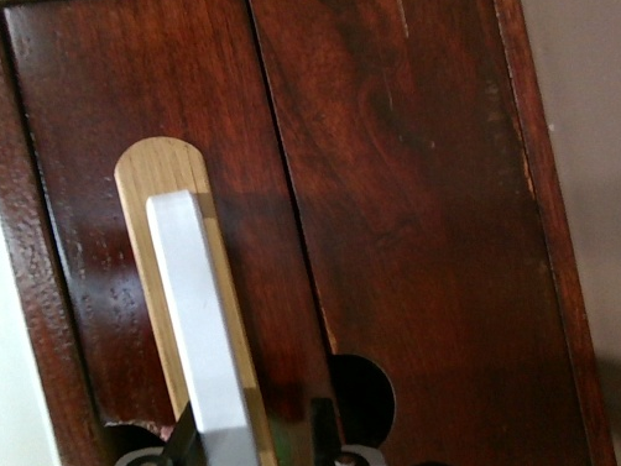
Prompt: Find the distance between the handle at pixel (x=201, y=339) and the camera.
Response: 12.9 cm

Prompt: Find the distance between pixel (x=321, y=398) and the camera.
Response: 15.2 cm

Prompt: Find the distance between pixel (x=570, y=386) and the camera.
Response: 19.2 cm

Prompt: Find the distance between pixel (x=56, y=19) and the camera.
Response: 14.6 cm

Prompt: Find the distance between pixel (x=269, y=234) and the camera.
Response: 16.3 cm

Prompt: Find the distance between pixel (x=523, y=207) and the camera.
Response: 18.8 cm

